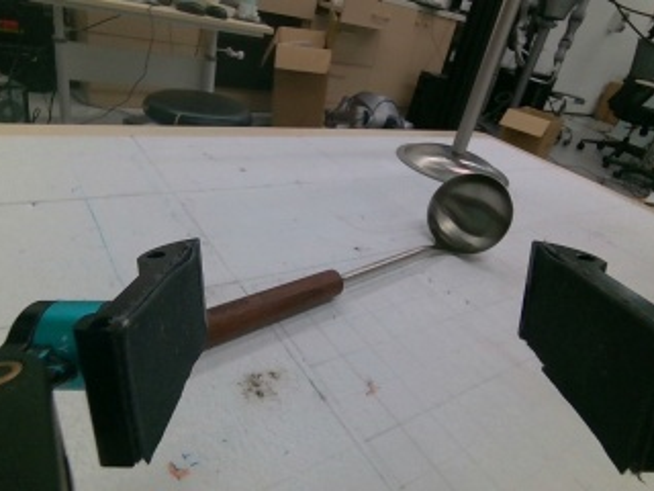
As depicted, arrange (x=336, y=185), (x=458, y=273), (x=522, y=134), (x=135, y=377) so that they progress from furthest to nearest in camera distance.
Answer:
1. (x=522, y=134)
2. (x=336, y=185)
3. (x=458, y=273)
4. (x=135, y=377)

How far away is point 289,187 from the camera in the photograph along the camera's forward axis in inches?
16.23

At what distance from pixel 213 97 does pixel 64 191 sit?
1.154 metres

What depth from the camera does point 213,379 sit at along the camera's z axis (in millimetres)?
203

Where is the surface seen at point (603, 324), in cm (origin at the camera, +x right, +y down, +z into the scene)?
(4.8, 1.4, 7.7)

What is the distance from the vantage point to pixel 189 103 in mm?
1259

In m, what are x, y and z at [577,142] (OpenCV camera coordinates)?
(2.144, -0.885, 3.803)

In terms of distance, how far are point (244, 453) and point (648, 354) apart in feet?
0.496

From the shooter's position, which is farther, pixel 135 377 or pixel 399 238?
pixel 399 238

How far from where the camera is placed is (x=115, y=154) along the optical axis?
0.397 metres

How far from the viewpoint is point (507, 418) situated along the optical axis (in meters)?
0.223

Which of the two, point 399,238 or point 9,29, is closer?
point 399,238

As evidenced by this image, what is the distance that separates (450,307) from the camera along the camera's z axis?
29.7cm

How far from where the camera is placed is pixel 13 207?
28.9cm

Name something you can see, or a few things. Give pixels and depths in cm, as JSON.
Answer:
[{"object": "ladle", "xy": [379, 264], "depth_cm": 32.4}]

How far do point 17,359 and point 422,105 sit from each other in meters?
3.409

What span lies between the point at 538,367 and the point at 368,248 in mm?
141

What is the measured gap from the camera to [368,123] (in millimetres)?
2613
